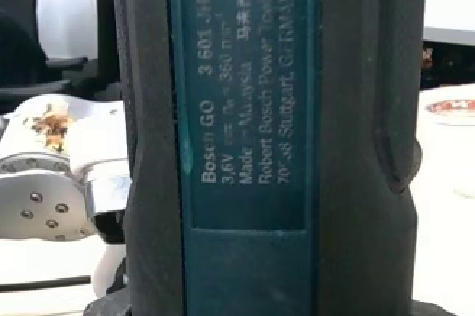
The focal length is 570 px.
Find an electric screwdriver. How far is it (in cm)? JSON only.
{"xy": [271, 13], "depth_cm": 5.8}
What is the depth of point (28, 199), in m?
0.251
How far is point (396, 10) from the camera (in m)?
0.060
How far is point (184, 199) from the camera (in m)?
0.064
